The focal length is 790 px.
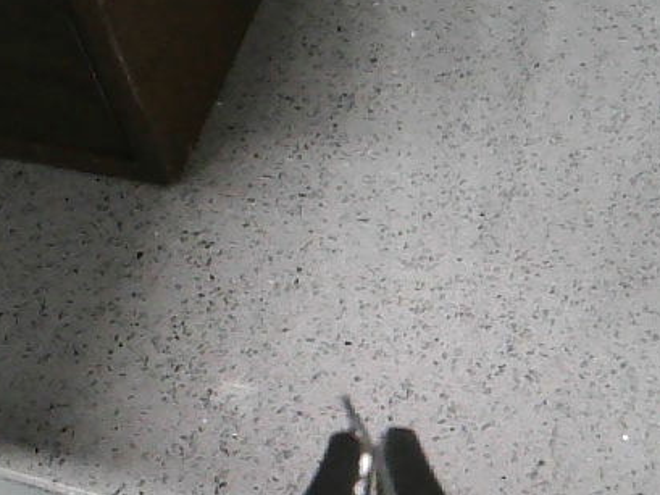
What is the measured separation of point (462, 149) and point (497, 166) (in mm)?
17

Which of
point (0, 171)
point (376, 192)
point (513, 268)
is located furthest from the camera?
point (0, 171)

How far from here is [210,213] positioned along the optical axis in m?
0.320

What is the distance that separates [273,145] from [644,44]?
17.3cm

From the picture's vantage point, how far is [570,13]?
14.52 inches

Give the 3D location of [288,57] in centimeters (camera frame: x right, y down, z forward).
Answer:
(-1.9, -8.7, 36.6)

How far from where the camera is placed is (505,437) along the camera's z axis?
0.259 metres

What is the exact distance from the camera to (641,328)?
0.276 metres

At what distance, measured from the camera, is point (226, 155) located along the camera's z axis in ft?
1.103

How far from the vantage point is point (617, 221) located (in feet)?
0.990

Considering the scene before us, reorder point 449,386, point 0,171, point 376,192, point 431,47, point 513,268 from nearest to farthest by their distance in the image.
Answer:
point 449,386, point 513,268, point 376,192, point 0,171, point 431,47

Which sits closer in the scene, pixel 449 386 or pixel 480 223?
pixel 449 386

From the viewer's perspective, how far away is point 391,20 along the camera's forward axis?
0.376 metres

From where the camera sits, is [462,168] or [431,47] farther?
[431,47]

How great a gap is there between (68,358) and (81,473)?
44 mm

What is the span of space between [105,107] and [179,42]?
38 mm

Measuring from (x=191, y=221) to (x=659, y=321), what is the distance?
7.16 inches

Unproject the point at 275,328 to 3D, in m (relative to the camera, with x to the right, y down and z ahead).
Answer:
(-0.020, 0.030, 0.289)

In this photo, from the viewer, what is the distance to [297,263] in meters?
0.304

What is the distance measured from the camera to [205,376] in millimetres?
281

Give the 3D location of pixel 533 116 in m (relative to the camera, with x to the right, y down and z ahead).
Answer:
(0.087, -0.056, 0.335)

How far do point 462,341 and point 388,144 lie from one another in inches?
3.82

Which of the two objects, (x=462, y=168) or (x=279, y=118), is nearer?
(x=462, y=168)
